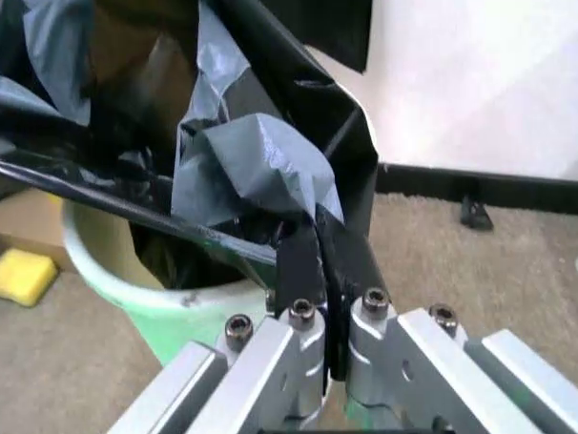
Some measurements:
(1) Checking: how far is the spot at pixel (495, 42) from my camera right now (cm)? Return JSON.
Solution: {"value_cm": 44.6}
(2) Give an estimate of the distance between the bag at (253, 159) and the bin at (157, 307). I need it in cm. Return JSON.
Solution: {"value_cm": 9.7}
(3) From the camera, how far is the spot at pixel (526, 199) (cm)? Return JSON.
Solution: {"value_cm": 55.7}
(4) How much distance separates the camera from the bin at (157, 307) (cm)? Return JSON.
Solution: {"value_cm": 17.7}
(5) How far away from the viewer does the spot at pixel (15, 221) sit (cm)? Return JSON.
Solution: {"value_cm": 58.0}
